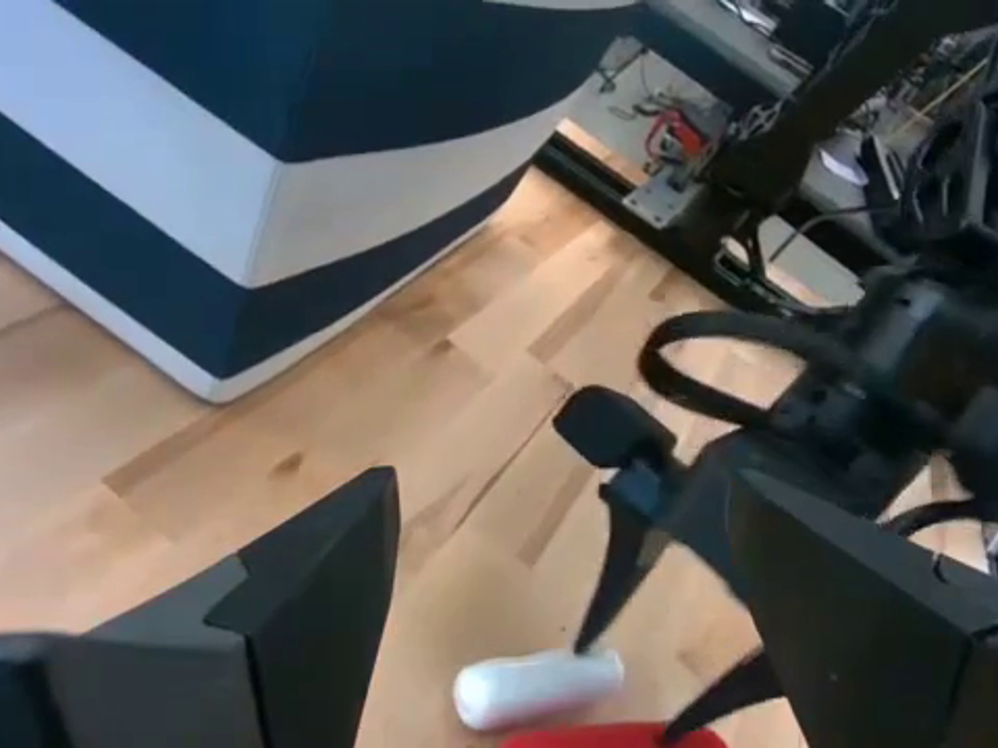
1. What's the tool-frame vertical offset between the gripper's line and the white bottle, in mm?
168 millimeters down
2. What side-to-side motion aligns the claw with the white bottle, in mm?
8 millimeters left
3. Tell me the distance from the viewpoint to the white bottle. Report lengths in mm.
290 millimeters
